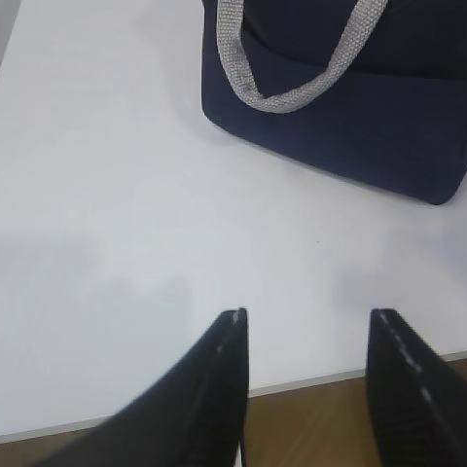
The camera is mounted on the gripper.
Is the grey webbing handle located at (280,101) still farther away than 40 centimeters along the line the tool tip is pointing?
no

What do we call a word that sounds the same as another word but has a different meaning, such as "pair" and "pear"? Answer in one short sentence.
It is called a homophone.

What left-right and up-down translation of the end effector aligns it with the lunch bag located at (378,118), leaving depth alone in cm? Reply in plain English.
Shift it 4.7 centimeters right and 2.5 centimeters up.

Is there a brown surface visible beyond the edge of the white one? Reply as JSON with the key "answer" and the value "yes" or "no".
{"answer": "yes"}

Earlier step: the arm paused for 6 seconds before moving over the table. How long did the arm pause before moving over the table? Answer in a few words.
6 seconds

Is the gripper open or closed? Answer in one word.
Open

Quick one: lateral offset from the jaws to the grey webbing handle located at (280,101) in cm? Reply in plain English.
Estimate: 1.5 centimeters left.

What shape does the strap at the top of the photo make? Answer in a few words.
a U-shaped loop

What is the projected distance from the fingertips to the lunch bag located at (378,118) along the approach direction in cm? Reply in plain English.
Around 21.1 centimeters forward.

